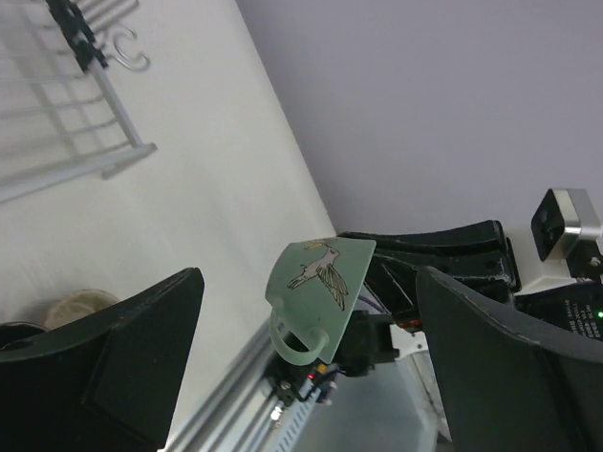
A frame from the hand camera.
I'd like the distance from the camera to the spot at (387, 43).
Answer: About 65 centimeters
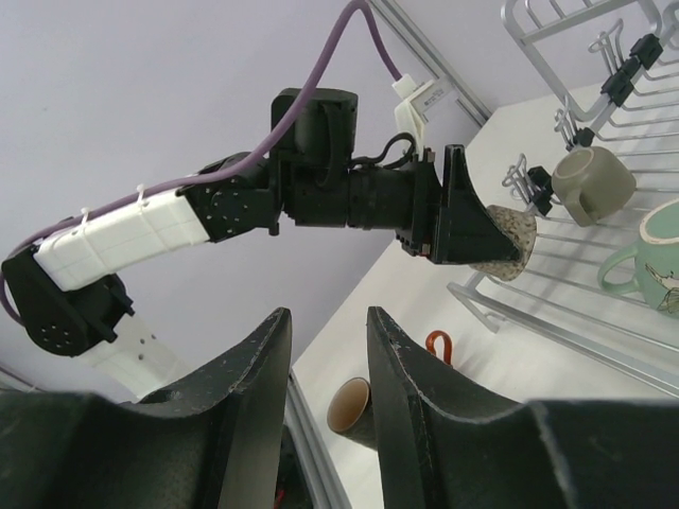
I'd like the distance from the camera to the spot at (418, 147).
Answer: About 36 centimeters
